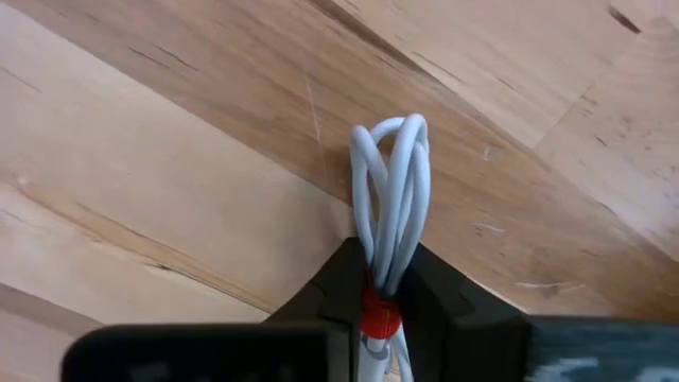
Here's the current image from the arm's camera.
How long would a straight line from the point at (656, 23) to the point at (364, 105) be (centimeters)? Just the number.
8.1
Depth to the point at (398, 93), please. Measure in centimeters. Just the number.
9.9
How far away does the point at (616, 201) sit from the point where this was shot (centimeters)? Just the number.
11.2
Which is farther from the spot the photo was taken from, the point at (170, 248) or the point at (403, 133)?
point at (170, 248)
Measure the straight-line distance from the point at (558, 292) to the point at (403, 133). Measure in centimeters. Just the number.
9.0
